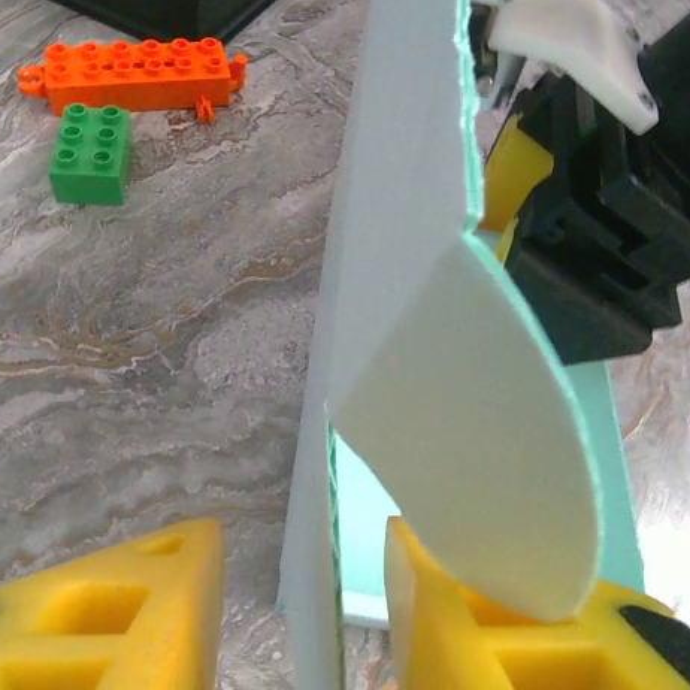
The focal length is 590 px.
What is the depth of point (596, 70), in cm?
16.1
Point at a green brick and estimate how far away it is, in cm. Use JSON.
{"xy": [93, 151], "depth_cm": 27.5}
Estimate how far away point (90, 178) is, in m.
0.269
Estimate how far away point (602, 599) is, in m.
0.064
